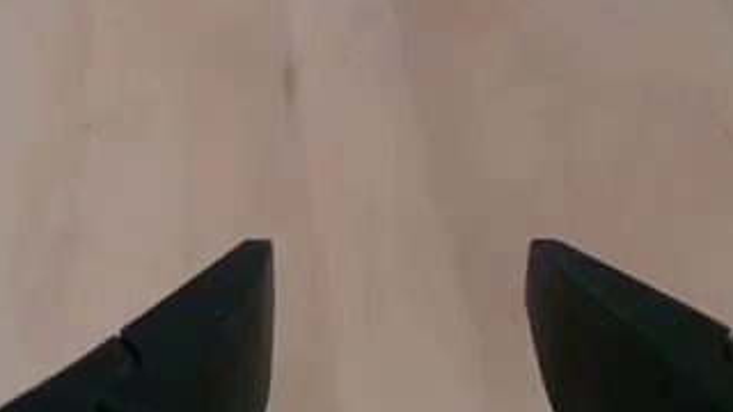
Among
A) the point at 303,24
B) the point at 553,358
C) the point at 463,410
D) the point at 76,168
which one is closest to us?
the point at 553,358

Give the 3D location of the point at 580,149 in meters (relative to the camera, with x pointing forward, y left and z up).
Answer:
(0.289, -0.082, 0.022)

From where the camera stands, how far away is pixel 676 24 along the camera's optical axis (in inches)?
12.61

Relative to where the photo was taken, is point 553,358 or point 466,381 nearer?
point 553,358

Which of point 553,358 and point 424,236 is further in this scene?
point 424,236

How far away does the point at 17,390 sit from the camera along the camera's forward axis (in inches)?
9.97

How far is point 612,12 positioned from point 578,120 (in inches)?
2.51

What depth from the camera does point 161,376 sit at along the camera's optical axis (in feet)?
0.214

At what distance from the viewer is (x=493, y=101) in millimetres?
304

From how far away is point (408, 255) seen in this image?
0.270 m

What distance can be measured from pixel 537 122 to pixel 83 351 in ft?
0.623

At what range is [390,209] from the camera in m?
0.280

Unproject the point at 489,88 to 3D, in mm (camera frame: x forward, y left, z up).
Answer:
(308, -51, 49)

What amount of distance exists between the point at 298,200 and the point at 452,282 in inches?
2.61

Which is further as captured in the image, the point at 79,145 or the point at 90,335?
the point at 79,145

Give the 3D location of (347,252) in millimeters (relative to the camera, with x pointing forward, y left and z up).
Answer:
(272, 7, -17)

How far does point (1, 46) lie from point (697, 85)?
1.017ft

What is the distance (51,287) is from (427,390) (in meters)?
0.141

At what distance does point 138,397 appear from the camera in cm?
6.2

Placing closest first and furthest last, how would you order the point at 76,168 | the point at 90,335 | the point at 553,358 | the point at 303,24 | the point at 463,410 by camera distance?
the point at 553,358, the point at 463,410, the point at 90,335, the point at 76,168, the point at 303,24

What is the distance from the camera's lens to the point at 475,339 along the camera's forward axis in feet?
0.829

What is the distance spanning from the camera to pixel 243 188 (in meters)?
0.290

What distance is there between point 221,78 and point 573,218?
0.158 metres
